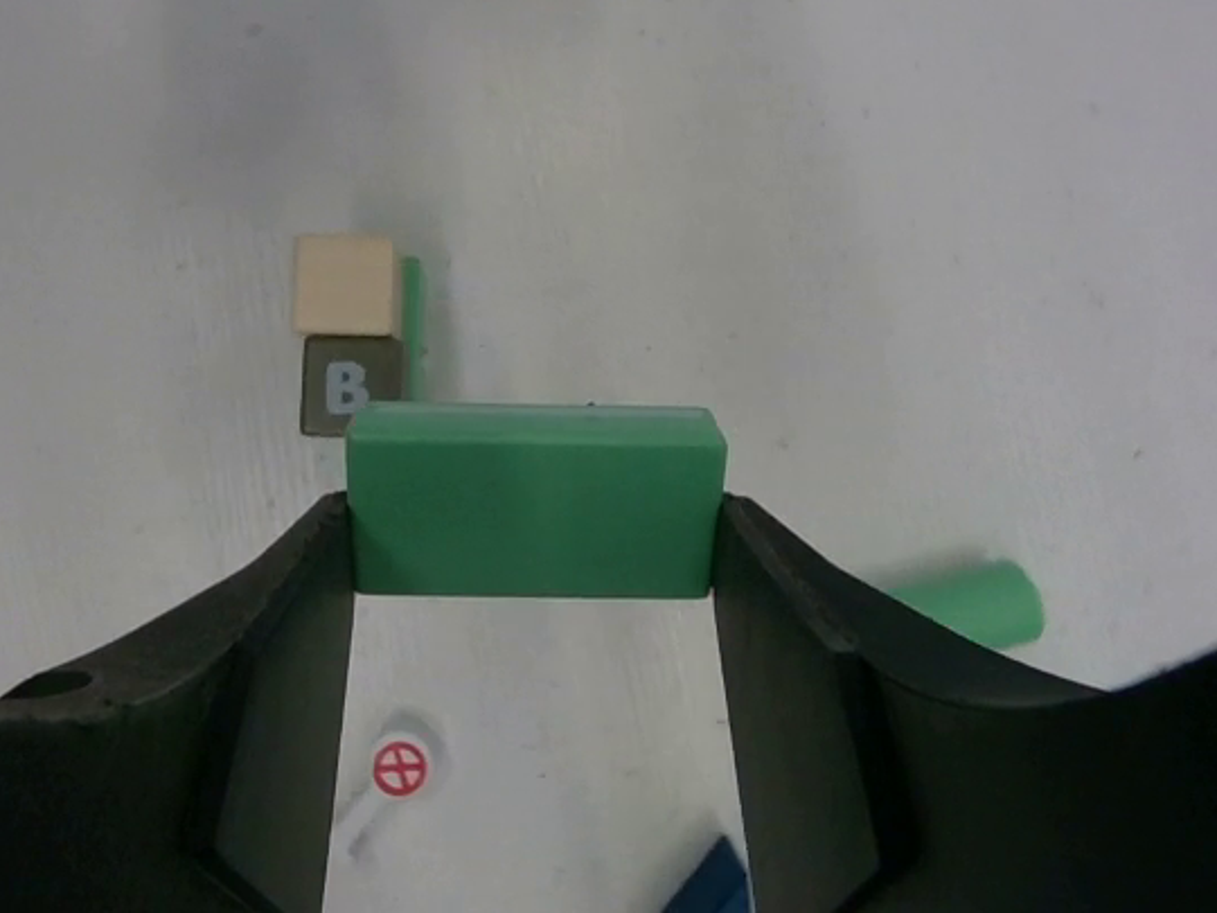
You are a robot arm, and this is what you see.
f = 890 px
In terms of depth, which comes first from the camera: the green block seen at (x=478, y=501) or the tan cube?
green block
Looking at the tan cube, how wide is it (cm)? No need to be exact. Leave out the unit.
3
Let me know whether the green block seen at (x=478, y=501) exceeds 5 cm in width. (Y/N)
N
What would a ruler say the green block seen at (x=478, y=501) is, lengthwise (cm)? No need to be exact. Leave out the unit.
6
